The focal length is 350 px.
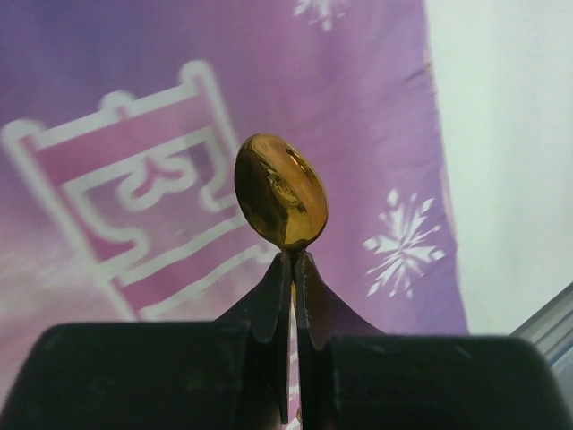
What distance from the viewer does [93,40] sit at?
0.387ft

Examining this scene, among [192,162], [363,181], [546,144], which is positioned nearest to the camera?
[192,162]

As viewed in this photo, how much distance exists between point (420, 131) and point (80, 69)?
6.59 inches

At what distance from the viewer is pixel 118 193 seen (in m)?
0.133

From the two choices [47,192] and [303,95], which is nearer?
[47,192]

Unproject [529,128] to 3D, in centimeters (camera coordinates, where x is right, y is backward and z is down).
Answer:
(17.4, -25.2, -6.3)

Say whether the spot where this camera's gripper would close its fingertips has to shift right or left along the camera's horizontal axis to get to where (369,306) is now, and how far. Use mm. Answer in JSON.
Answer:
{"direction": "right", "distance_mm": 48}

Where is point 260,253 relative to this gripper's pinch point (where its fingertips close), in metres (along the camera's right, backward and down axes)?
(-0.016, -0.021, -0.001)

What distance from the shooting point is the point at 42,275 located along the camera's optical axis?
0.128 metres

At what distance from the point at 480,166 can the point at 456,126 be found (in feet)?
0.133

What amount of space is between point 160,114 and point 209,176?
1.23 inches

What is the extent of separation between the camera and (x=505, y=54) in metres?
0.218

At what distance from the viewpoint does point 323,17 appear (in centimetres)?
15.4

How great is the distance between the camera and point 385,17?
169mm

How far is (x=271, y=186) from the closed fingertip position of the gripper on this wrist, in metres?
0.041

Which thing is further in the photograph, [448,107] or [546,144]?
[546,144]

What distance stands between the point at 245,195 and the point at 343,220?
0.073 metres

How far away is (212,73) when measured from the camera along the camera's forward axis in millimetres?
139

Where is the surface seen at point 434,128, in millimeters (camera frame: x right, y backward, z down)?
(85, -205, -51)

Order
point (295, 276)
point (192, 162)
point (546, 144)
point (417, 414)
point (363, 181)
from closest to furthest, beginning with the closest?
point (417, 414), point (295, 276), point (192, 162), point (363, 181), point (546, 144)

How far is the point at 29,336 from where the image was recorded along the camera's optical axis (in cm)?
13.1

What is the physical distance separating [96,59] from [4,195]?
5.6 cm

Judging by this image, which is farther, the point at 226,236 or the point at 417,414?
the point at 226,236

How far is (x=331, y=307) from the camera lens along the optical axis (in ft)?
0.285

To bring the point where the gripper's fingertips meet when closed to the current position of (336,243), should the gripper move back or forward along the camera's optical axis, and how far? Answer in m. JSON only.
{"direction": "forward", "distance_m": 0.041}

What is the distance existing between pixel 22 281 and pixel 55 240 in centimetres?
1.8

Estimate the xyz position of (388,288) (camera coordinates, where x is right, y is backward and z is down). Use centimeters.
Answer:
(6.2, -22.2, 4.7)
